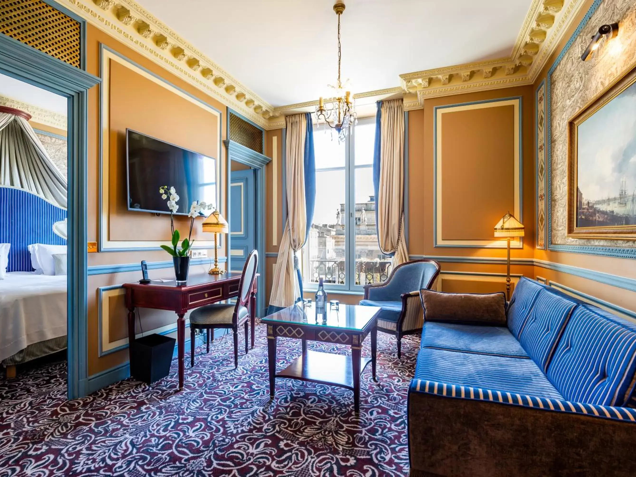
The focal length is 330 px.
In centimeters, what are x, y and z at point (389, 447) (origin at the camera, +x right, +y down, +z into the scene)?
(40, 117, 186)

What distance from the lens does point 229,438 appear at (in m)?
1.93

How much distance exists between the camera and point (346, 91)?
9.50ft

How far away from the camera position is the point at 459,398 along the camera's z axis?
1175 mm

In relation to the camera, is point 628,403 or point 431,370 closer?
point 628,403

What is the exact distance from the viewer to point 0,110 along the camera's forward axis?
147 inches

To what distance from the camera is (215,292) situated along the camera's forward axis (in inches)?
114

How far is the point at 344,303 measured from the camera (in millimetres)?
4530

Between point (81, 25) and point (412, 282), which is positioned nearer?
point (81, 25)

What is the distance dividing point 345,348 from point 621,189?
103 inches

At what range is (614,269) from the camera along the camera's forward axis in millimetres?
2026

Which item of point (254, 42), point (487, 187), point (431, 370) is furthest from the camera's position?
point (487, 187)

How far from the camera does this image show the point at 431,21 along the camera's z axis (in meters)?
2.91

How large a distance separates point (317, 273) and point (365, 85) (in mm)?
2611

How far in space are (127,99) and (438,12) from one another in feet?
8.96

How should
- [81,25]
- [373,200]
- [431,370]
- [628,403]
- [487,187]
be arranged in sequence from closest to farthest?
[628,403], [431,370], [81,25], [487,187], [373,200]

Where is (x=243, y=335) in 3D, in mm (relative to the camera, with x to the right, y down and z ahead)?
(-895, 1159, 3881)

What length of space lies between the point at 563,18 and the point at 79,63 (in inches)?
148

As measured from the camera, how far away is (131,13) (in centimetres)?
262

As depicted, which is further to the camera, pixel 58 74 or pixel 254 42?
pixel 254 42

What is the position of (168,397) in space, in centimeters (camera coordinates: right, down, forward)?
(-111, 118, 240)

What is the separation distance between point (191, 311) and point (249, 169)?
7.80ft

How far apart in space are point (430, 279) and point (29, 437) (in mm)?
3397
